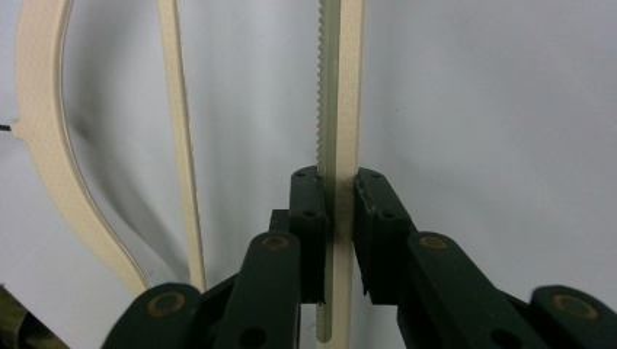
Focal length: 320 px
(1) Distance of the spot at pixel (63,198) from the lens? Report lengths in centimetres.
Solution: The depth is 9.9 centimetres.
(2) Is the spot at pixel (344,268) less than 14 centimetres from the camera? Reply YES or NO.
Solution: YES.
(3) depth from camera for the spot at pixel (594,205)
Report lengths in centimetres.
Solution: Its depth is about 11.3 centimetres.
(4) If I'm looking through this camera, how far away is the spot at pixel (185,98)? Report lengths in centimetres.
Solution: It's 12.0 centimetres away.
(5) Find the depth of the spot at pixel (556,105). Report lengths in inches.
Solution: 4.2 inches, roughly.
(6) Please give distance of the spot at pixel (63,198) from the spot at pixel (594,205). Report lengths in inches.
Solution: About 7.1 inches, straight-line.
